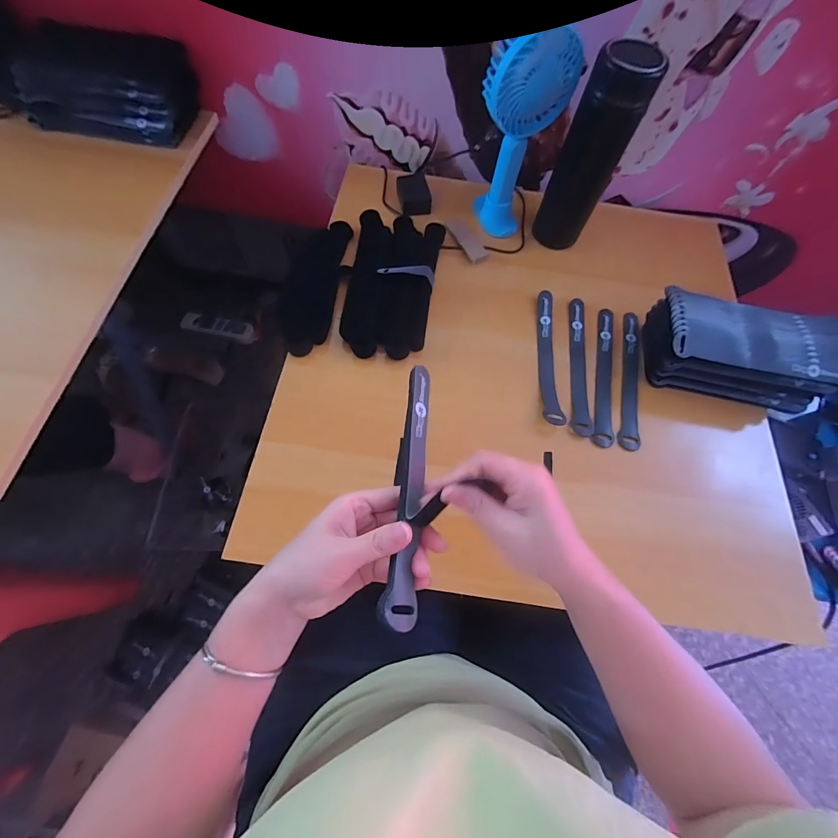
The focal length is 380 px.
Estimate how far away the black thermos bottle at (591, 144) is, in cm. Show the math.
Edges: (642, 40), (540, 244)
Physical span: about 28.5 cm
Span in pixels = sqrt((642 - 540)^2 + (244 - 40)^2) = 228 px
Distance from the camera = focal length * physical span / span in pixels = 380 * 28.5 / 228 = 47.5 cm
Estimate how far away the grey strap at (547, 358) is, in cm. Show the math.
Edges: (539, 293), (555, 425)
Physical span: about 16.2 cm
Span in pixels = sqrt((555 - 539)^2 + (425 - 293)^2) = 133 px
Distance from the camera = focal length * physical span / span in pixels = 380 * 16.2 / 133 = 46.3 cm
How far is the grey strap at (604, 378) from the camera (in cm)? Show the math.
Edges: (603, 309), (603, 448)
Physical span: about 16.9 cm
Span in pixels = 448 - 309 = 139 px
Distance from the camera = focal length * physical span / span in pixels = 380 * 16.9 / 139 = 46.2 cm
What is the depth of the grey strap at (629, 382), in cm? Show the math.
Edges: (629, 312), (629, 452)
Physical span: about 17.0 cm
Span in pixels = 452 - 312 = 140 px
Distance from the camera = focal length * physical span / span in pixels = 380 * 17.0 / 140 = 46.1 cm
